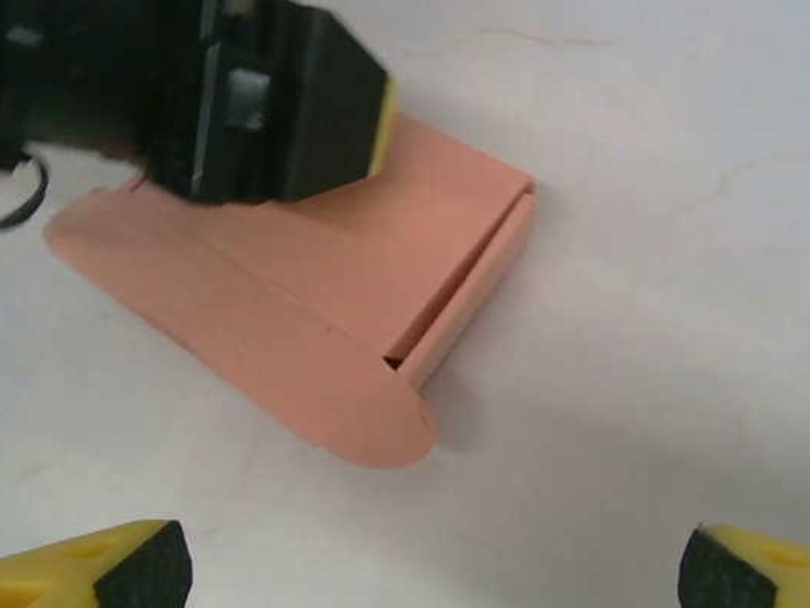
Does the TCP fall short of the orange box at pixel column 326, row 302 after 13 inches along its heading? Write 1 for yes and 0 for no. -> 0
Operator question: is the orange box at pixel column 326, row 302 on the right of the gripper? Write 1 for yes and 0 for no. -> 0
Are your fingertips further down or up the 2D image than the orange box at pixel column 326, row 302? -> down
